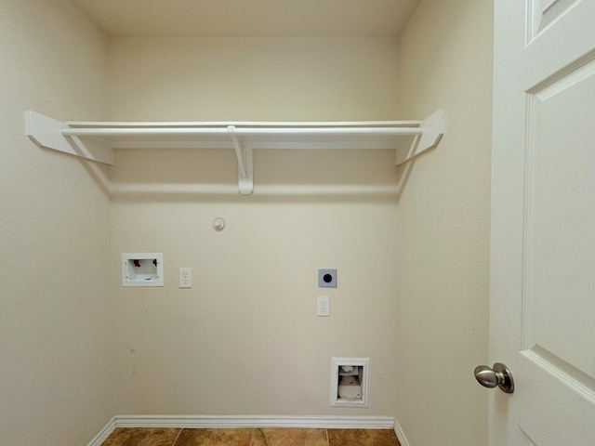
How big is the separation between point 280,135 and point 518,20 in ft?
3.01

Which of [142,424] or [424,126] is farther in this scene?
[142,424]

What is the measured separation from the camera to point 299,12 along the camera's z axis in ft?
4.29

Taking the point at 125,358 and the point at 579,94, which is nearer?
the point at 579,94

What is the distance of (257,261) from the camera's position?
158 cm

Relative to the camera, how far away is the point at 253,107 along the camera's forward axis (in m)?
1.51

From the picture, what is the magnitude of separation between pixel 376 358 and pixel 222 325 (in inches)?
39.8

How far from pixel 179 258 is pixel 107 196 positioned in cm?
59

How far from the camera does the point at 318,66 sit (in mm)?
1507

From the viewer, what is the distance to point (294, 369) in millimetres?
1593

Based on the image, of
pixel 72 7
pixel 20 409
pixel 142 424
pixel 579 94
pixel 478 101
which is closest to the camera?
pixel 579 94

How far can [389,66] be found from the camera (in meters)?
1.51

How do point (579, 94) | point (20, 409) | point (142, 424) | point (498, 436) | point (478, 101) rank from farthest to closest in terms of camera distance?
point (142, 424), point (20, 409), point (478, 101), point (498, 436), point (579, 94)

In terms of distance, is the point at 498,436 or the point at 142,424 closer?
the point at 498,436

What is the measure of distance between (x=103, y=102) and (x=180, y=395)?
189 cm

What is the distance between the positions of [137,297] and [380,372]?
163 centimetres

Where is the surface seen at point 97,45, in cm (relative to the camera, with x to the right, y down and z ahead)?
(-116, -102, 143)

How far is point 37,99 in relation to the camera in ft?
3.67

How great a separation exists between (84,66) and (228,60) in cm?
77

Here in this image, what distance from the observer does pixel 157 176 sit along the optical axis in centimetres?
155

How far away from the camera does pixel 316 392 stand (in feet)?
5.23

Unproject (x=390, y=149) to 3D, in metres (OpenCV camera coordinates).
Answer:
(0.57, -0.46, 1.52)

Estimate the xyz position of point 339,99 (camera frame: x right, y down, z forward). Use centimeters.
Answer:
(26, -76, 152)
